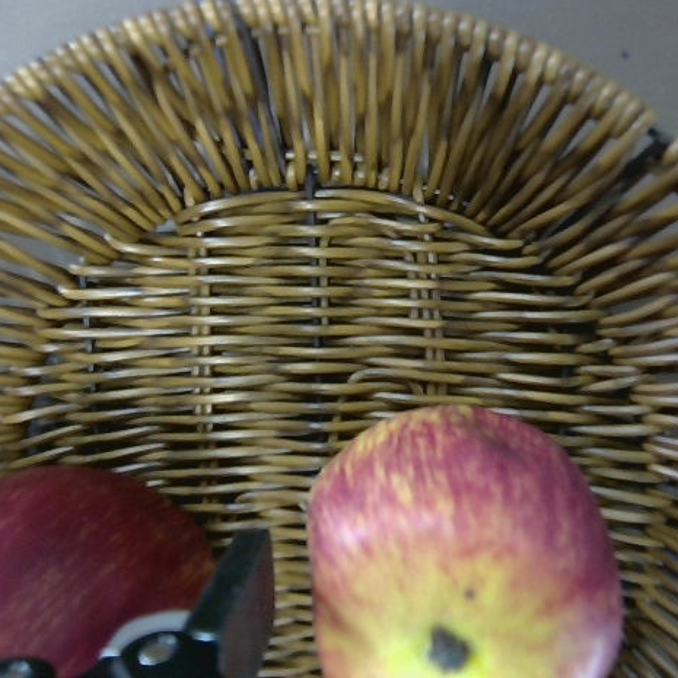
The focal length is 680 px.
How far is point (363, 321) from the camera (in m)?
0.197
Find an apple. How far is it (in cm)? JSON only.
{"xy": [461, 547], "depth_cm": 13.5}
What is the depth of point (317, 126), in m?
0.175
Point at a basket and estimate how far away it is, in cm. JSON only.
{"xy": [254, 225], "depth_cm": 19.4}
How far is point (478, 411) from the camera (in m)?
0.162
